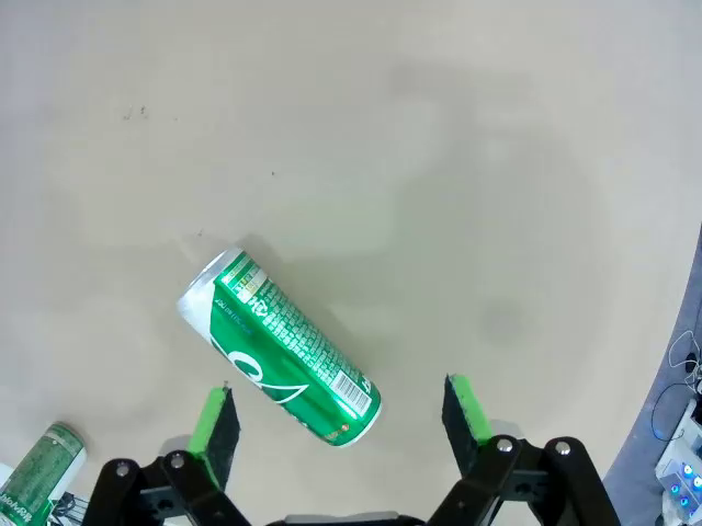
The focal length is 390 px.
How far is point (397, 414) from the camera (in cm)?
28.0
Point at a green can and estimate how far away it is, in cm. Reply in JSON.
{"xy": [233, 304], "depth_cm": 19.7}
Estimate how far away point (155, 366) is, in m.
0.270
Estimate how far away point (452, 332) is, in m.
0.256
